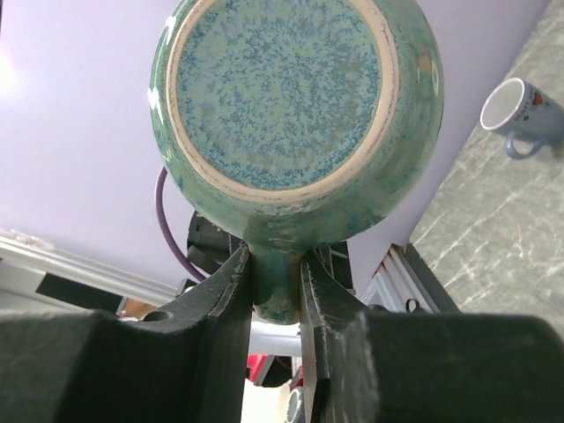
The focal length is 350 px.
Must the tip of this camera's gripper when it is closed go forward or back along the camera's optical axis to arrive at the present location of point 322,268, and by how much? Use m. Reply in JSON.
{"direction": "back", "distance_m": 0.038}

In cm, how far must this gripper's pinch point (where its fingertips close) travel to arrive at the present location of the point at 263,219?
4.6

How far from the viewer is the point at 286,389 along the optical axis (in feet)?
2.783

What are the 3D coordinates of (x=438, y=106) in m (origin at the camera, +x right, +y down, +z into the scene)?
(0.044, -0.031, 0.102)

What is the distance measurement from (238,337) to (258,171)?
52 mm

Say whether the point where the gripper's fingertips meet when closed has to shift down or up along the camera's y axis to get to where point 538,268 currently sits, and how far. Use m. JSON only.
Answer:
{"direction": "down", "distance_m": 0.052}

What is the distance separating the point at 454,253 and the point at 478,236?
0.177ft

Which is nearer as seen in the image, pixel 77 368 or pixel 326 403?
pixel 77 368

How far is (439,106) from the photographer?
4.04 inches

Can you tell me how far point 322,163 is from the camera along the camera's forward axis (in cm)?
9.9

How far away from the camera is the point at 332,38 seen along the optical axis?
9.5 cm

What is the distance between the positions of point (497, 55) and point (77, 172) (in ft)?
2.788

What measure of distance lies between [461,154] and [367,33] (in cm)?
63.4

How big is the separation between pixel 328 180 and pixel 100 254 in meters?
0.818

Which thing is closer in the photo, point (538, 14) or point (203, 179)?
point (203, 179)

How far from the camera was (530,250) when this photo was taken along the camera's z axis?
0.429 m

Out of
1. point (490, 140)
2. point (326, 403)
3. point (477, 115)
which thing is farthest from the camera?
point (477, 115)

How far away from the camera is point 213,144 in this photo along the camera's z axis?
103mm

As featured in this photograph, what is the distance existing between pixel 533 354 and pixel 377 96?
7.8 centimetres

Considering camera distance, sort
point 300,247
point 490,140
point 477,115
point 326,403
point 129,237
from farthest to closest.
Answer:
point 129,237 → point 477,115 → point 490,140 → point 300,247 → point 326,403

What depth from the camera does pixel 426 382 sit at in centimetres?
3.0

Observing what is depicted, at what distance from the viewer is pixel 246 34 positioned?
98 millimetres

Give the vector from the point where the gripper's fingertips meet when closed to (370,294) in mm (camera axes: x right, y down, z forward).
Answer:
(191, 174, 635)

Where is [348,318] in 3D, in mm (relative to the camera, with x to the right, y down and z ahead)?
(13, 23, 73)

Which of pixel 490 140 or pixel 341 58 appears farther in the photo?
pixel 490 140

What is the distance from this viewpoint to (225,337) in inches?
3.49

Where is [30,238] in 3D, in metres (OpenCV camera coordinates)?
(-0.574, 0.064, 0.762)
